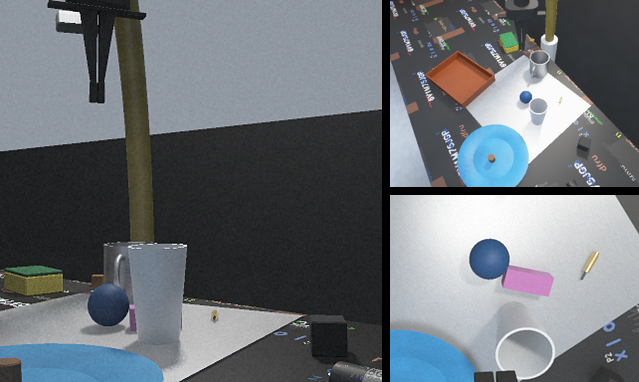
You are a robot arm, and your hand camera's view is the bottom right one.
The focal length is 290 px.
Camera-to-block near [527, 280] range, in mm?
The depth is 421 mm.

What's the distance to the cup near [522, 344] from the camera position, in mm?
About 433 mm from the camera.

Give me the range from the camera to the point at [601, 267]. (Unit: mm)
461 mm, roughly.

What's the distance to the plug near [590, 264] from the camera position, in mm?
Around 446 mm.

